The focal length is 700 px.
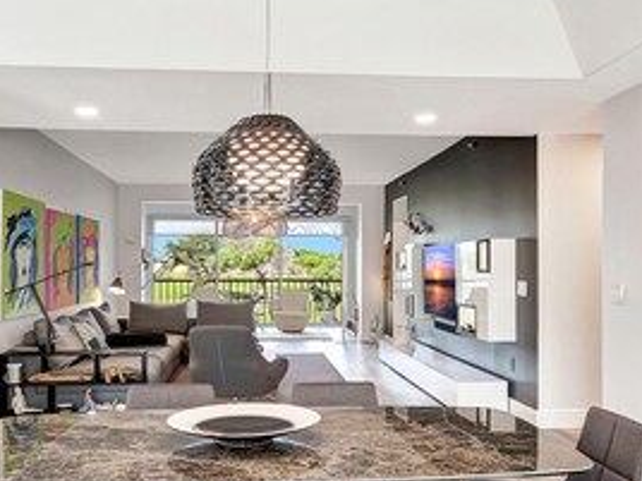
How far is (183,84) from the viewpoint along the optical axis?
3951 millimetres

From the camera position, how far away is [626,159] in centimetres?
437

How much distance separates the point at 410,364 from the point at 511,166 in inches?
106

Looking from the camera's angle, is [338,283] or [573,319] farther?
[338,283]

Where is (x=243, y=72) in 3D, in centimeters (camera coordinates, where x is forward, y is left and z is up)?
(373, 42, 88)

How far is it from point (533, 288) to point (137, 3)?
3.80m

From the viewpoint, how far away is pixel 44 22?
11.7 feet

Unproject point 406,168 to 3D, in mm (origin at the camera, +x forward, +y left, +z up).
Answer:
(9622, -1142, 971)

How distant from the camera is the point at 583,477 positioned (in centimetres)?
271

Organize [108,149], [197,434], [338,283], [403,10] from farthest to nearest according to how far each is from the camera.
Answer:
[338,283]
[108,149]
[403,10]
[197,434]

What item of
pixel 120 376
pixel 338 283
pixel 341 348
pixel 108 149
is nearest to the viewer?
pixel 120 376

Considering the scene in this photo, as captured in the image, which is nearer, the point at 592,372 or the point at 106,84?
the point at 106,84

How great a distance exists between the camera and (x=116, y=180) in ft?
35.8

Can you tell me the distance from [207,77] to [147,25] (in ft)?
1.34

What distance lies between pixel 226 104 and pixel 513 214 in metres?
2.90

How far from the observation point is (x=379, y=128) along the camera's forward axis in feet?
16.9

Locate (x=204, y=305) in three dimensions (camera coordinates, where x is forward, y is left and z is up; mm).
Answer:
(8916, 1489, -826)

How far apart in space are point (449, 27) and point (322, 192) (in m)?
1.72

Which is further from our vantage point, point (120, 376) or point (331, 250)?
point (331, 250)

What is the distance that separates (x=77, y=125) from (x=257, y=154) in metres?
3.06

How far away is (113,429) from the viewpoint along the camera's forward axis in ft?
8.14

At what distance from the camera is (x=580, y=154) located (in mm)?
5714

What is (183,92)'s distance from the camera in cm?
409
